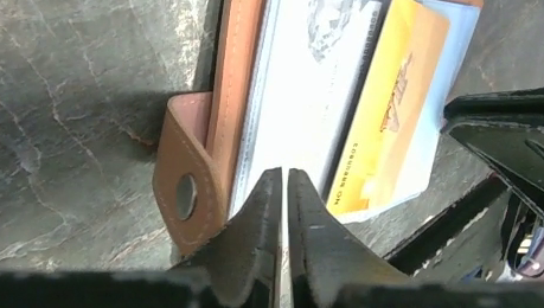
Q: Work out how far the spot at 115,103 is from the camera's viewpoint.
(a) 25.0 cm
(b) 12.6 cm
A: (b) 12.6 cm
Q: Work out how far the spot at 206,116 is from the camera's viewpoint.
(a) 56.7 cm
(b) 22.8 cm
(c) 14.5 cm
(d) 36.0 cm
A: (c) 14.5 cm
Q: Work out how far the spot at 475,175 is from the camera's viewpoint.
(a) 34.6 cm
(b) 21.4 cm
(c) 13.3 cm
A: (a) 34.6 cm
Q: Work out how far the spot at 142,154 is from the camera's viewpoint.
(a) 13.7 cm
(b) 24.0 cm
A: (a) 13.7 cm
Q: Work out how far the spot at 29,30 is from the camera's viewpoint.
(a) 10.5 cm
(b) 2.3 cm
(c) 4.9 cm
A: (a) 10.5 cm
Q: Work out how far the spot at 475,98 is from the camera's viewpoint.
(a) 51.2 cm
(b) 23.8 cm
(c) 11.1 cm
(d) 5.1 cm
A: (b) 23.8 cm
